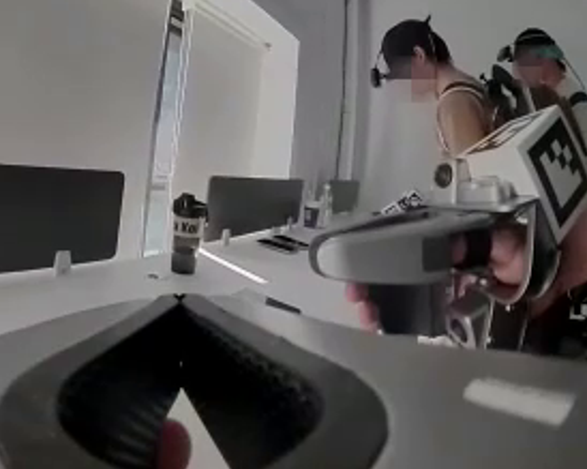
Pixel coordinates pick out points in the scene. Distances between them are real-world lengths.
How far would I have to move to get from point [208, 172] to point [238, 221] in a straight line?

Just about 1.1 feet.

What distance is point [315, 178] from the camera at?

The depth is 7.3 feet.

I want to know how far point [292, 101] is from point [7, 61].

It comes to 4.7 feet.

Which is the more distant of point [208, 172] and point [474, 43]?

The farther one is point [474, 43].

